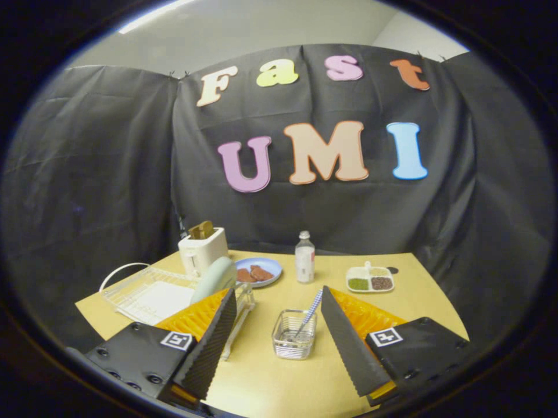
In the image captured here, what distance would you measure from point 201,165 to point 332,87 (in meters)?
0.88

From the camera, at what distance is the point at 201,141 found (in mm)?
995

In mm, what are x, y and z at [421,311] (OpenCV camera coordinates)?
(381, 310, 327)

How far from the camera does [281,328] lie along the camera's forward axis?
13.02 inches

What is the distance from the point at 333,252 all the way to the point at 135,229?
1057mm

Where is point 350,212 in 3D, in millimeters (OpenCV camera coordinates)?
(344, 15, 869)

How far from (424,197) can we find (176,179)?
132.3cm

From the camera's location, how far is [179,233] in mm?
1109

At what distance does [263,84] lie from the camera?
2.767 ft

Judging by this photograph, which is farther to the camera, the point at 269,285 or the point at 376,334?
the point at 269,285

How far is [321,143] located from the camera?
33.27 inches

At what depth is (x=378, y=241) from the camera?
0.81 meters

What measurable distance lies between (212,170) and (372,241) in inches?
38.27

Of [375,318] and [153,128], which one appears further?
[153,128]

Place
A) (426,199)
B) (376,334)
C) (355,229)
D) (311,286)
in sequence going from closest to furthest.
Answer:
(376,334) < (311,286) < (426,199) < (355,229)

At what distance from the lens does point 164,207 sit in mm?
1004

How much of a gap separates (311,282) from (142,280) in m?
0.62

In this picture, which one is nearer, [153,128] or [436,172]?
[436,172]

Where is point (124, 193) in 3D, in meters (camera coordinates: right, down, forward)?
(-0.768, -0.099, 0.715)

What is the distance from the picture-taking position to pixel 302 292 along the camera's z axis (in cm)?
52.7

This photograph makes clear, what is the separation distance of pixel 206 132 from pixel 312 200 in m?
0.77

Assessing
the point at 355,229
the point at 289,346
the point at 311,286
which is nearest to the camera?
the point at 289,346

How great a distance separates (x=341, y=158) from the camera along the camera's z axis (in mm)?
831
